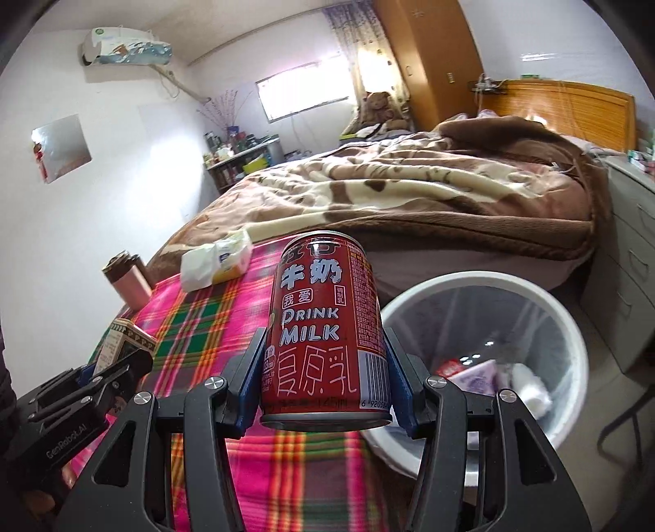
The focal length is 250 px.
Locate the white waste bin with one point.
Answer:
[565,327]

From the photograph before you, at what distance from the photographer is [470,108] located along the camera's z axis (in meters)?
1.388

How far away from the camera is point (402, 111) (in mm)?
2065

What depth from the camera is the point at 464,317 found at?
0.290m

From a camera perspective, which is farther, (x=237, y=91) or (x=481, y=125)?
(x=237, y=91)

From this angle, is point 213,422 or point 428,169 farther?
point 428,169

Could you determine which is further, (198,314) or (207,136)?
(207,136)

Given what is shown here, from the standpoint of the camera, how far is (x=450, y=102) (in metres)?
1.413

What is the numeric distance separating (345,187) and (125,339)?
30.29 inches

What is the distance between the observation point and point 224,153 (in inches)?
87.24

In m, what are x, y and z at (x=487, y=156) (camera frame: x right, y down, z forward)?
(0.662, -0.460, 0.766)

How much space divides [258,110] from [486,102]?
2201 millimetres

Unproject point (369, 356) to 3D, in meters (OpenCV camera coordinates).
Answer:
(0.017, 0.030, 0.084)

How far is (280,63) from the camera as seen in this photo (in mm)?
1949

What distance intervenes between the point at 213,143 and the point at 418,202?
250.3cm

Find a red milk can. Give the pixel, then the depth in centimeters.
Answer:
(327, 323), 8.7 centimeters

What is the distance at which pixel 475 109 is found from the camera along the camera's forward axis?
137.4 centimetres

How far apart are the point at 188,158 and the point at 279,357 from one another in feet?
8.230

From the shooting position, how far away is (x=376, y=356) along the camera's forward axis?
8.6 cm
